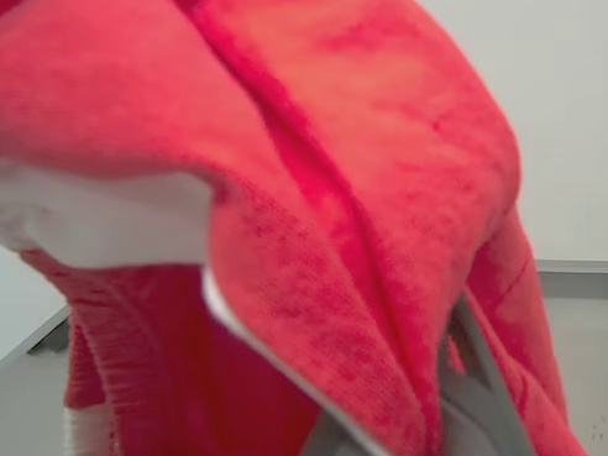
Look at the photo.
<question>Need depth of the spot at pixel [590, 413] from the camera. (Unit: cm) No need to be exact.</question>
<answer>67 centimetres</answer>
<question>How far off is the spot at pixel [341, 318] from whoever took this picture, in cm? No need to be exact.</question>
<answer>8 centimetres</answer>
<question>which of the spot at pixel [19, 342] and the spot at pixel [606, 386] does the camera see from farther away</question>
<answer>the spot at pixel [19, 342]</answer>
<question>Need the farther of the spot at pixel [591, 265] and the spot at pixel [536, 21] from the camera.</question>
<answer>the spot at pixel [591, 265]</answer>
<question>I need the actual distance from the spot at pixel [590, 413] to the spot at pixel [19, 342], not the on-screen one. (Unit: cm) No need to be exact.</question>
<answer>80 centimetres</answer>
